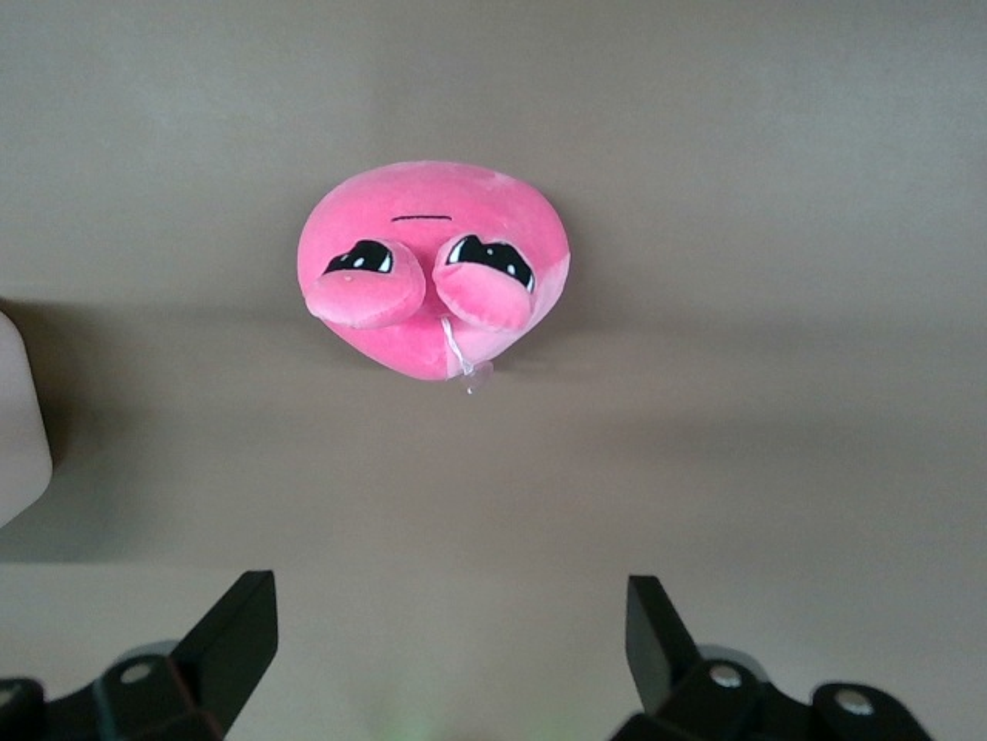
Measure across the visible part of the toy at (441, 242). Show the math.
Physical span ≈ 14.6 cm
Edges: (381, 363), (479, 167)
Span in the image = sqrt((479 - 381)^2 + (363 - 167)^2) = 219 px
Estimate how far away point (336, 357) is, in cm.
51.6
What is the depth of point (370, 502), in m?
0.557
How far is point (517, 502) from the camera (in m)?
0.553
